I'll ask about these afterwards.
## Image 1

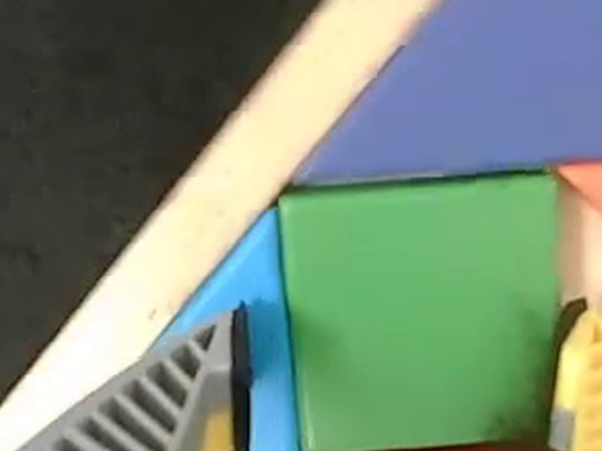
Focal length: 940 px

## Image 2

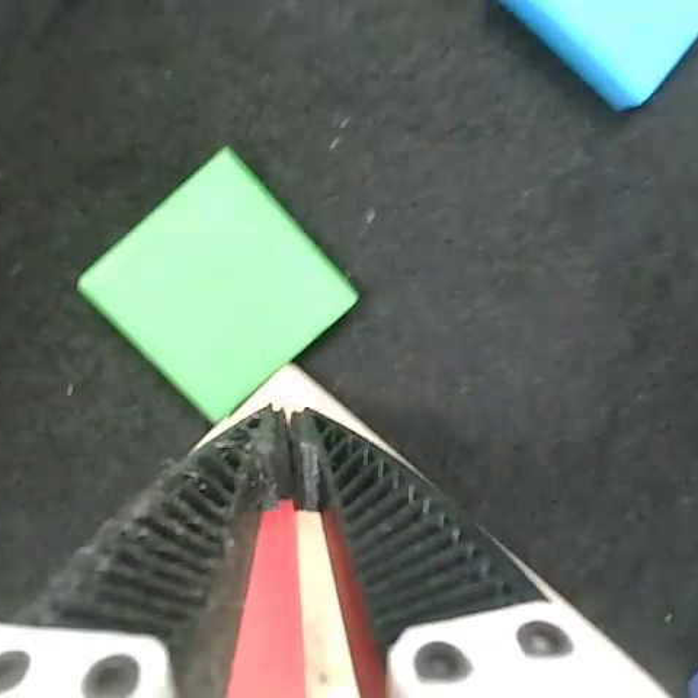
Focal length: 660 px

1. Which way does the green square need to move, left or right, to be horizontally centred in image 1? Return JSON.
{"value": "left"}
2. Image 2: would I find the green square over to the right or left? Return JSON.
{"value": "left"}
